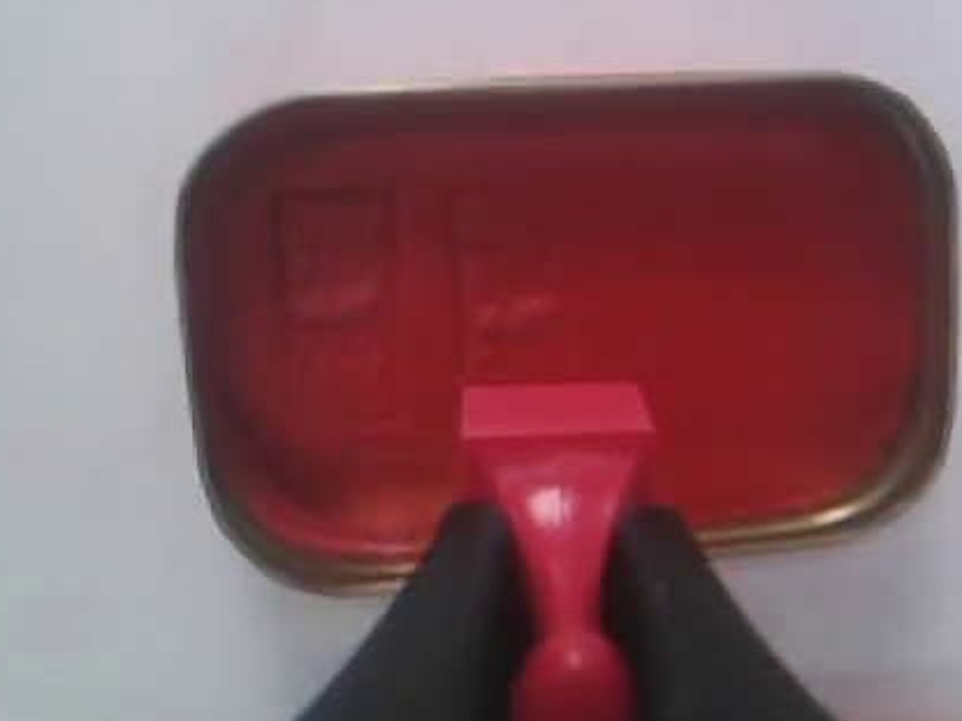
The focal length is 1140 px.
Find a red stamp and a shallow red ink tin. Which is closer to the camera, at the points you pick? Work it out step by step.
Red stamp: at (552, 441), depth ≈ 11.3 cm
Shallow red ink tin: at (564, 277), depth ≈ 20.4 cm
Depths: 11.3 < 20.4
Answer: red stamp
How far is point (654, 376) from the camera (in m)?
0.208
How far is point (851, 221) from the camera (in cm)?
21.1
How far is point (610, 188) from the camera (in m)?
0.204
